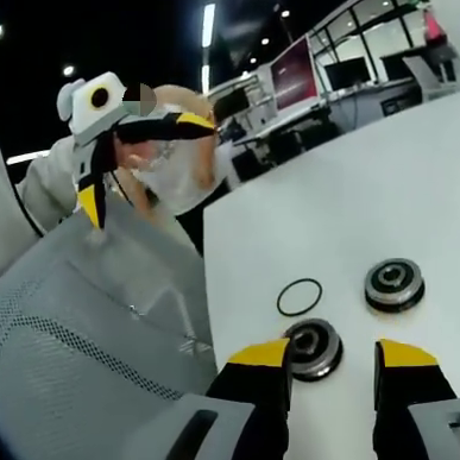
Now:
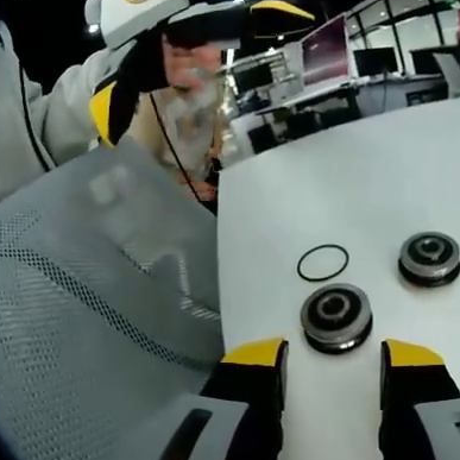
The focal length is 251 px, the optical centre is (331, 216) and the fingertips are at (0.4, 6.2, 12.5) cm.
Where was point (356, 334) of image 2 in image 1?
[327, 363]
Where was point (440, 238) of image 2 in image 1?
[401, 263]
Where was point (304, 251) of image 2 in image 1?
[283, 286]
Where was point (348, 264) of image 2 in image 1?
[321, 297]
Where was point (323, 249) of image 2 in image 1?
[299, 283]
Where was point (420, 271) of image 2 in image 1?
[383, 299]
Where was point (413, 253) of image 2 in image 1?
[375, 283]
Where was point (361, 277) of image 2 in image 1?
[333, 309]
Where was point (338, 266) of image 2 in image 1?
[312, 300]
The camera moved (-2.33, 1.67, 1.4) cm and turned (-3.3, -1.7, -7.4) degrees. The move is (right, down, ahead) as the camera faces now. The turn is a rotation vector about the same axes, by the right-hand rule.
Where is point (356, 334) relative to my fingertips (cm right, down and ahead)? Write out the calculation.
Match in image 1: (327, 363)
Lens distortion: too large to triangulate
Estimated depth ≈ 12.6 cm
Right of the camera ≈ 1.4 cm
Down from the camera ≈ 6.5 cm
Offset = (right, down, depth) - fingertips = (1.4, 6.5, 12.6) - (0.4, 6.2, 12.5) = (1.0, 0.3, 0.1) cm
If I closed now, would that point be between the fingertips? yes
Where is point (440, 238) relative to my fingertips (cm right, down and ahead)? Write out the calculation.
Match in image 1: (401, 263)
Lens distortion: too large to triangulate
Estimated depth ≈ 16.5 cm
Right of the camera ≈ 7.7 cm
Down from the camera ≈ 1.6 cm
Offset = (right, down, depth) - fingertips = (7.7, 1.6, 16.5) - (0.4, 6.2, 12.5) = (7.3, -4.6, 4.0) cm
If I closed now, would that point be between the fingertips? no
